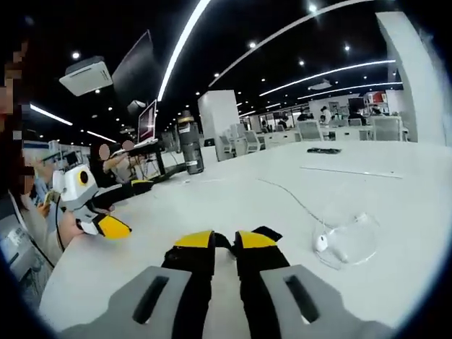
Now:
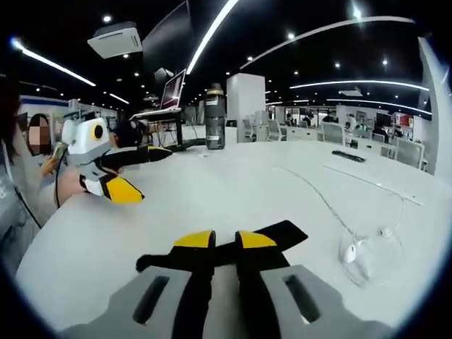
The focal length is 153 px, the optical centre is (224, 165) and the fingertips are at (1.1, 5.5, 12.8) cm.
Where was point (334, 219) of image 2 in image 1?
[307, 215]
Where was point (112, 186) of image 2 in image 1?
[103, 224]
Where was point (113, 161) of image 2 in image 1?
[103, 201]
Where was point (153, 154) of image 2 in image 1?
[137, 188]
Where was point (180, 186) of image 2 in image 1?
[169, 214]
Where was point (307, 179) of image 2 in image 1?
[281, 185]
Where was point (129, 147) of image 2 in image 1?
[115, 185]
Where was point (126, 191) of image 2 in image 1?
[116, 227]
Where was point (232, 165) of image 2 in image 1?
[213, 185]
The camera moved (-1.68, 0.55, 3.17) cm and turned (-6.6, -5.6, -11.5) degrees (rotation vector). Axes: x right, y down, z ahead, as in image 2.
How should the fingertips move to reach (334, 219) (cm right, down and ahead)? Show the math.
Same point in image 1: (307, 215)
Lens distortion: too large to triangulate
Depth: about 13.9 cm
Right of the camera: about 13.2 cm
Down from the camera: about 6.5 cm
Offset = (right, down, depth) - fingertips = (13.2, 6.5, 13.9) - (1.1, 5.5, 12.8) = (12.1, 1.0, 1.1) cm
Would closing now pinch that exact spot? no
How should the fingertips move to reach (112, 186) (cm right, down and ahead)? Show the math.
Same point in image 1: (103, 224)
Lens distortion: too large to triangulate
Depth: about 14.3 cm
Right of the camera: about -13.2 cm
Down from the camera: about 2.4 cm
Offset = (right, down, depth) - fingertips = (-13.2, 2.4, 14.3) - (1.1, 5.5, 12.8) = (-14.3, -3.1, 1.5) cm
Would closing now pinch that exact spot? no
